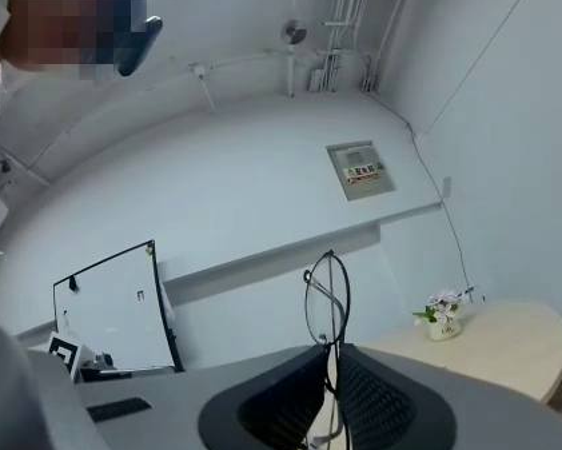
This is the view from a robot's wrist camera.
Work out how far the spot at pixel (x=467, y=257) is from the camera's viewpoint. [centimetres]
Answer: 125.0 cm
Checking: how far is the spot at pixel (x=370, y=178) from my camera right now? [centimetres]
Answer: 162.5 cm
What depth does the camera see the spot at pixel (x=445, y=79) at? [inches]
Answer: 45.1 in
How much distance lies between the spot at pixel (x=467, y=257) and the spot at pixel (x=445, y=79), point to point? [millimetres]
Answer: 1580 mm
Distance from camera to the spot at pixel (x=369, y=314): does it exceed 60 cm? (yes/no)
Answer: yes
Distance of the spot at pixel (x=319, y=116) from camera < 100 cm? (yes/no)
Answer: no
